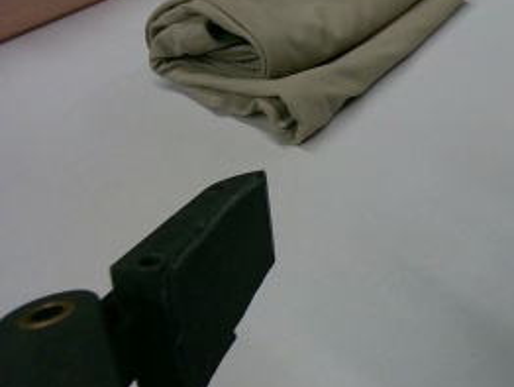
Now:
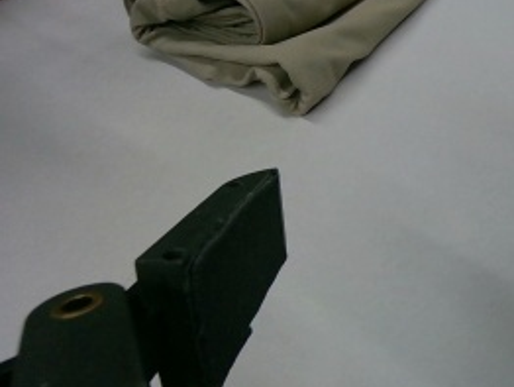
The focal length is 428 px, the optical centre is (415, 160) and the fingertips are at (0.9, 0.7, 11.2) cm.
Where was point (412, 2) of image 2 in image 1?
[407, 48]
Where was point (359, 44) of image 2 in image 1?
[355, 82]
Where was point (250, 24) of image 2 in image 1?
[256, 61]
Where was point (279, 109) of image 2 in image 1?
[277, 137]
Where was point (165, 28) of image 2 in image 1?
[180, 61]
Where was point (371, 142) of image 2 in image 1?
[360, 171]
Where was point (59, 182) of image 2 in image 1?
[67, 196]
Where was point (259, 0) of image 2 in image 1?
[266, 40]
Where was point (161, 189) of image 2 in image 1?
[161, 206]
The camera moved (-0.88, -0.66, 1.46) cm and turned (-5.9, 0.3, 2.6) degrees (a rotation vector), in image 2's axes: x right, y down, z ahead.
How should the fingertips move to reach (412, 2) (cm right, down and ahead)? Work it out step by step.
Match in image 1: (407, 48)
Lens distortion: small
Without the rotation = (407, 48) rotated by (5.9, -0.3, -2.6) degrees = (398, 0)
Shift in x = 398 - 412 = -14 px
Pixels from centre = 398 - 415 = -17 px
Depth = (focal length · move right - pixels from centre · move ahead) / shift = (428 · (-0.88) - (-17) · 1.46) / (-14) = (-376.64 - (-24.82)) / (-14) = -351.82 / (-14) = 25.1 cm
Right of the camera = (x - centre x) · depth / focal length = (412 - 415) · 25.1 / 428 = -0.2 cm
Down from the camera = (y - centre y) · depth / focal length = (2 - 160) · 25.1 / 428 = -9.3 cm
From the fingertips = (right, down, depth) - fingertips = (-0.2, -9.3, 25.1) - (0.9, 0.7, 11.2) = (-1.1, -10.0, 13.9) cm
Would closing now pinch that exact spot? no
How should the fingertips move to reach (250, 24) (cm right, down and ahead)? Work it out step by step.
Match in image 1: (256, 61)
Lens distortion: small
Without the rotation = (256, 61) rotated by (5.9, -0.3, -2.6) degrees = (243, 21)
Shift in x = 243 - 250 = -7 px, too small to triangulate
Estimated depth ≈ 20.6 cm
Right of the camera = (x - centre x) · depth / focal length = (250 - 415) · 20.6 / 428 = -7.9 cm
Down from the camera = (y - centre y) · depth / focal length = (24 - 160) · 20.6 / 428 = -6.5 cm
From the fingertips = (right, down, depth) - fingertips = (-7.9, -6.5, 20.6) - (0.9, 0.7, 11.2) = (-8.8, -7.2, 9.4) cm
Would closing now pinch that exact spot? no
